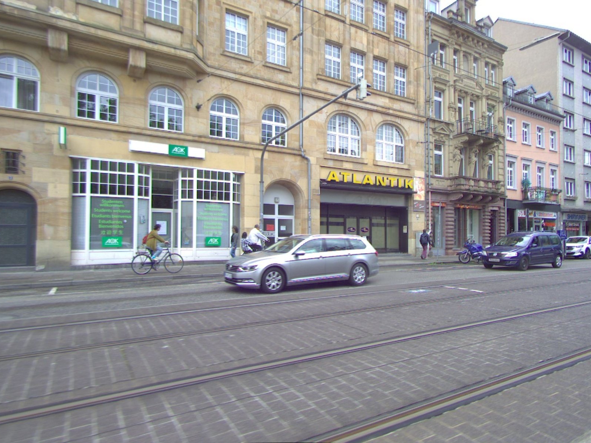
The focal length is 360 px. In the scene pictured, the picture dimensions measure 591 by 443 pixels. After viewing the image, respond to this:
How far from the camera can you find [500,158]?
1103 inches

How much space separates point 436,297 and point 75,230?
12.9 meters

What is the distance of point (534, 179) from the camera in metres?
30.9

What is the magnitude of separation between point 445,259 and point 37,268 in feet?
62.1

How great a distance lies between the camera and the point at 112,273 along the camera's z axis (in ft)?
39.9

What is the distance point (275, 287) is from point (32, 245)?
9.69 m

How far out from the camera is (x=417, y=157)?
23220mm

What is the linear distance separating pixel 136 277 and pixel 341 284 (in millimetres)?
6727

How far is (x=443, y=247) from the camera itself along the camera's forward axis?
24.4 m

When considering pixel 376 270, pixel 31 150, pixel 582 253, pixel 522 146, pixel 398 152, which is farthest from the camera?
pixel 522 146

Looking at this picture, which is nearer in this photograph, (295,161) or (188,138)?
(188,138)

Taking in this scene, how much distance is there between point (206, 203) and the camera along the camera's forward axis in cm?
1608

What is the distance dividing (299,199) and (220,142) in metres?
4.86

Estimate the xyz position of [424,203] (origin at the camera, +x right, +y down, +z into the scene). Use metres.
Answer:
(8.24, -1.11, 23.37)

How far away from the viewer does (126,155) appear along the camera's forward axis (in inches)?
569

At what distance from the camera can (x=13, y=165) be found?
41.8ft

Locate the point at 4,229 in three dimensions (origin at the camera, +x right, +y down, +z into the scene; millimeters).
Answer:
(-10241, 275, 12732)

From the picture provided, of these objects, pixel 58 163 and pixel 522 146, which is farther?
pixel 522 146

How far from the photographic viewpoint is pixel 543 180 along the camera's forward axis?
3141 cm

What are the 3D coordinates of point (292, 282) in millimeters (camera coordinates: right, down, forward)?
(-73, 1540, 9536)

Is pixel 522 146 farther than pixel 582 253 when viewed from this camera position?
Yes

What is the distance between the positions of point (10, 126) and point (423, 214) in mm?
21279

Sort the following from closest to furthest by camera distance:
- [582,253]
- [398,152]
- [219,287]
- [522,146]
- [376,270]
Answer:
[219,287] → [376,270] → [398,152] → [582,253] → [522,146]
